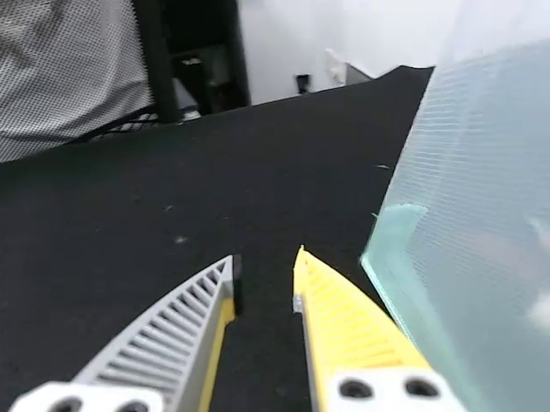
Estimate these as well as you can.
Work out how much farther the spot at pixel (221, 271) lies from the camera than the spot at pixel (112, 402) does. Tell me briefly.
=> Looks like 4.4 cm.
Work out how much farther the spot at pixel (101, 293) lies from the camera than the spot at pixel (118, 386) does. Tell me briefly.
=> Looks like 18.6 cm.
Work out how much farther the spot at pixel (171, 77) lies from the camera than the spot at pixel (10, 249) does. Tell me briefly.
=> Looks like 29.3 cm.
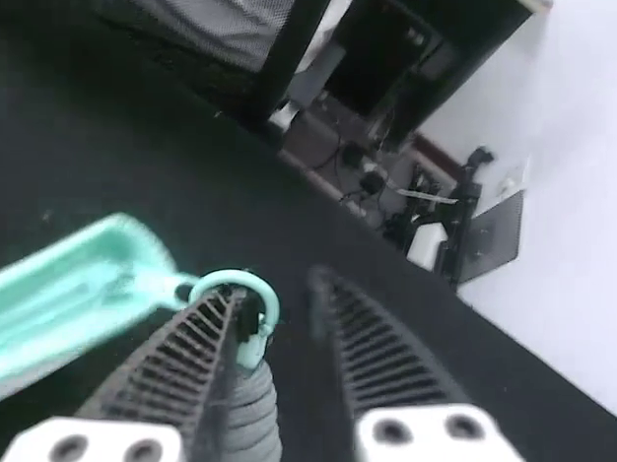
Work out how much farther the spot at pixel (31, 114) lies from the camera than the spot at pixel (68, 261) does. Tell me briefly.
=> Looks like 21.9 cm.
